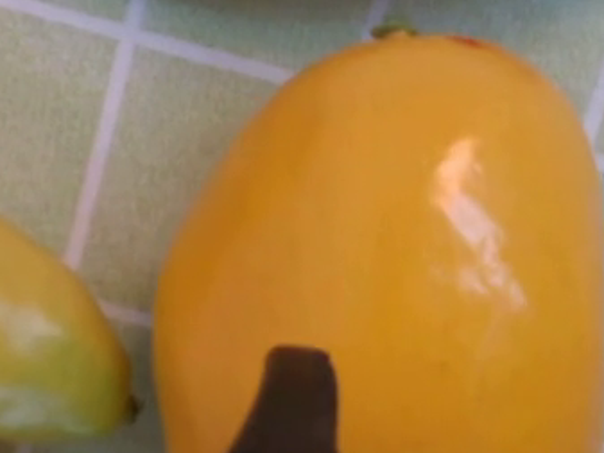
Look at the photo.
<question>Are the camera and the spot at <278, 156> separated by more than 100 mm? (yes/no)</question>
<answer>yes</answer>
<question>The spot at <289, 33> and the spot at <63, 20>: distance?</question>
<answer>40 mm</answer>
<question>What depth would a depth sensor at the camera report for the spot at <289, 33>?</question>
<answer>188 mm</answer>
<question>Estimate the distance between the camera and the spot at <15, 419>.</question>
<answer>167 mm</answer>
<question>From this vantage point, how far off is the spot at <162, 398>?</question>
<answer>163 mm</answer>
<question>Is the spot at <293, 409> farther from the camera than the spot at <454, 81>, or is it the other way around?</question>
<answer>the spot at <454, 81></answer>
